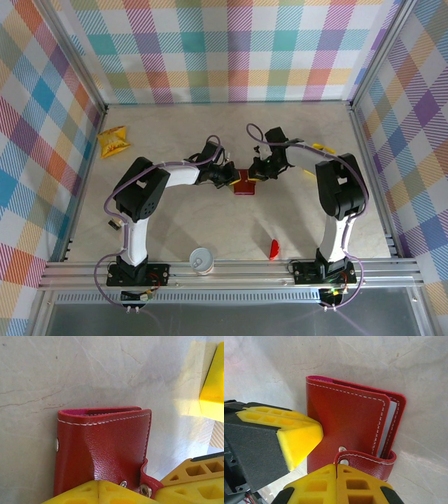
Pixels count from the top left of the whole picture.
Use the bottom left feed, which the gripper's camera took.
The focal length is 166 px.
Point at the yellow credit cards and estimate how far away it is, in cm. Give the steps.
Location: (216, 384)
Endpoints: (212, 419), (222, 341)
Size in pixels = sqrt((222 - 212)^2 + (419 - 341)^2) = 79 px
Physical size ≈ 13.2 cm
Depth = focal length * physical size / size in pixels = 166 * 13.2 / 79 = 27.7 cm
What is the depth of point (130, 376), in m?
0.116
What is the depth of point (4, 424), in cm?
6.3
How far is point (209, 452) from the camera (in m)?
0.557
